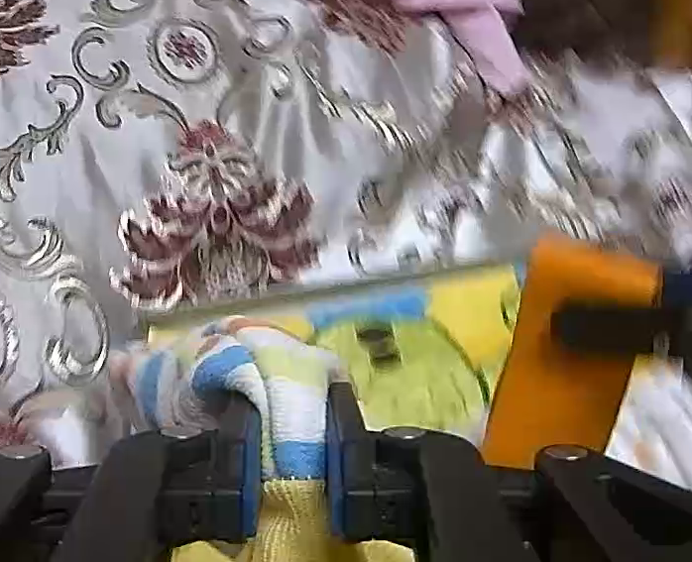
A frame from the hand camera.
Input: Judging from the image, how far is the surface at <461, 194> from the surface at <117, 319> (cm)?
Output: 30.1 centimetres
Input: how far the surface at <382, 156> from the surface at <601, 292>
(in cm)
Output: 42.5 centimetres
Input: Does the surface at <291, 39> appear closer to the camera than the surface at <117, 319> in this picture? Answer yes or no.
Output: no
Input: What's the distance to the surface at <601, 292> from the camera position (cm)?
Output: 21.3 centimetres
